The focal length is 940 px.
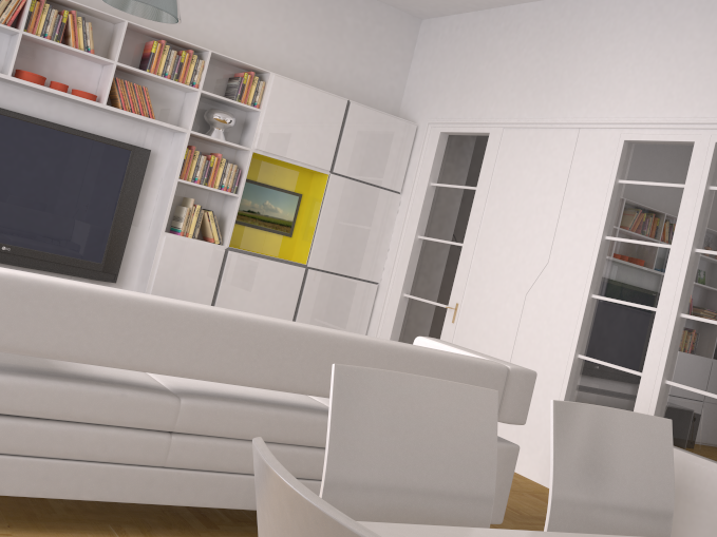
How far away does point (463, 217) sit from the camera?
9024mm

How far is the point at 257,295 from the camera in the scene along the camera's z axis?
25.6 ft

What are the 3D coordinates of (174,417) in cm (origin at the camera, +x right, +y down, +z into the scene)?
(-66, 54, 350)

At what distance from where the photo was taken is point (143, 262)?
754 cm

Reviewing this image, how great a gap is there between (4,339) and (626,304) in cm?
399

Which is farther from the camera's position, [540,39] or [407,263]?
[407,263]

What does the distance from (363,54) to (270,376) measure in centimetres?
533

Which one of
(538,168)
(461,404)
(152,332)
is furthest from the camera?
(538,168)

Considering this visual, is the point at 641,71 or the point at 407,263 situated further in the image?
the point at 407,263

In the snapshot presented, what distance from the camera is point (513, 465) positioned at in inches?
172

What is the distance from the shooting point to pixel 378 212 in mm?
8272

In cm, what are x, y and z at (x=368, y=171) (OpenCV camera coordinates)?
(8, -85, 816)

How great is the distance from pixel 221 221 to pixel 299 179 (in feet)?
2.64

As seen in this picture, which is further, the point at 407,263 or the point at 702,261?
the point at 407,263

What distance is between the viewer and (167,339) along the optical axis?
3.44m

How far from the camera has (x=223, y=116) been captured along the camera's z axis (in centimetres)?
748

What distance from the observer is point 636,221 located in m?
6.01

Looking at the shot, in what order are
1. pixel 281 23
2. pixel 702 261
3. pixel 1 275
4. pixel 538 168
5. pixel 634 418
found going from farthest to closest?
pixel 281 23
pixel 538 168
pixel 702 261
pixel 1 275
pixel 634 418

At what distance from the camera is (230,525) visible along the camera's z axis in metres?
3.87

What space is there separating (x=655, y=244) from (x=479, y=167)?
3.40m

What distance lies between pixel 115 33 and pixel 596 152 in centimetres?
370

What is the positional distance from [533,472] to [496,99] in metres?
2.97

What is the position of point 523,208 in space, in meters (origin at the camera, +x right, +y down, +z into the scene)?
(1.23, -0.45, 6.92)
